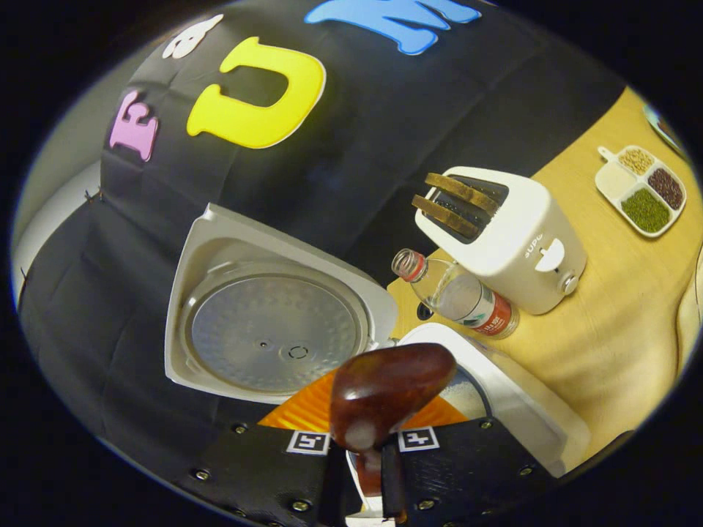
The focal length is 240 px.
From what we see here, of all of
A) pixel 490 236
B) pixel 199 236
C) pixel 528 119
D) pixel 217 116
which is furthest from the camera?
pixel 217 116

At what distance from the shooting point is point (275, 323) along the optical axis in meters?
0.208

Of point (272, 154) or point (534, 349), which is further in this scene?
point (272, 154)

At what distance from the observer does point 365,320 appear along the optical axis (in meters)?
0.237

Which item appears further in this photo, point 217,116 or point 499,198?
point 217,116

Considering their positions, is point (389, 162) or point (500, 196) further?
point (389, 162)

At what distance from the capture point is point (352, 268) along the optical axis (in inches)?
8.64

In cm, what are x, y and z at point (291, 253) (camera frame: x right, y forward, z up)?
(-4.7, 18.2, 0.9)

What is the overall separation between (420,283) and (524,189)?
156 mm

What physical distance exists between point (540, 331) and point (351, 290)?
26.5 centimetres

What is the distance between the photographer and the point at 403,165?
1.528 feet

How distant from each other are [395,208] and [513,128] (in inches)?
14.32

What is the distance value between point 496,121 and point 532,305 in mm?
418

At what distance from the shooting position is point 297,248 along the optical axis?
18.2 centimetres

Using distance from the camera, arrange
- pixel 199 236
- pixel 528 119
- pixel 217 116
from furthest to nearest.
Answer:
pixel 217 116 > pixel 528 119 > pixel 199 236

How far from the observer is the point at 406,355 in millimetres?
60

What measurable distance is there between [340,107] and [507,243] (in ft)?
1.420

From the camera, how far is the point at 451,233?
270 mm

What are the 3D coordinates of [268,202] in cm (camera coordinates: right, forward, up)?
(-20.7, 55.0, 17.3)

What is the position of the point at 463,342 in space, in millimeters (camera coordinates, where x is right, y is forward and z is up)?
(100, 185, -80)

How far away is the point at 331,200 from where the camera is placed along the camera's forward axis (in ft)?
1.785

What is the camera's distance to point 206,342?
194mm

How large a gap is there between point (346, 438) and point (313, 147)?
1.787 feet
